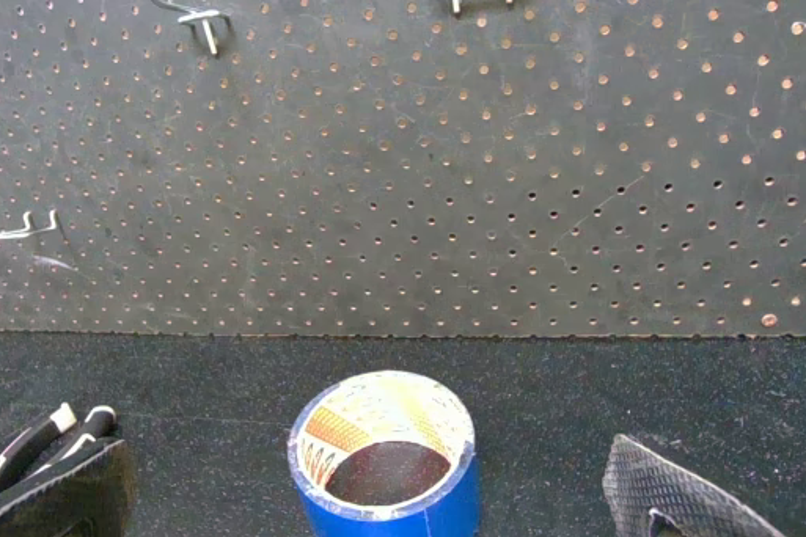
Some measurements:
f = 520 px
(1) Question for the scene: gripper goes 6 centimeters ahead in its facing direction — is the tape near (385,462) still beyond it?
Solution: yes
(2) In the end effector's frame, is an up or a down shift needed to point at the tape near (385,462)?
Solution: down
